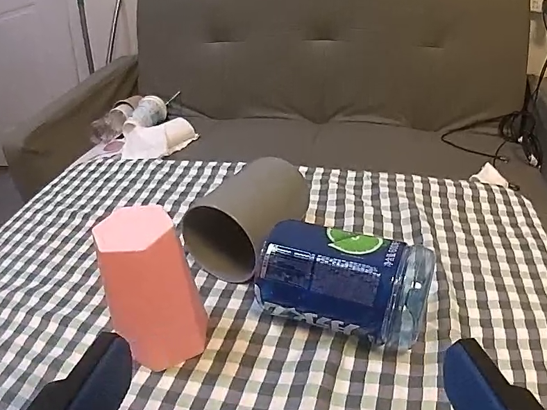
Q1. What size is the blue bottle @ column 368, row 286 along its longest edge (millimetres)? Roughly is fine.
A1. roughly 109 mm

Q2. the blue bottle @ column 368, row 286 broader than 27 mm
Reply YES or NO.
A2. YES

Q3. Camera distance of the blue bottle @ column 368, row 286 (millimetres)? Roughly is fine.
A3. roughly 252 mm

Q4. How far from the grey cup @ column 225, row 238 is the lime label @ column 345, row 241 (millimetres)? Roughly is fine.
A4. roughly 133 mm

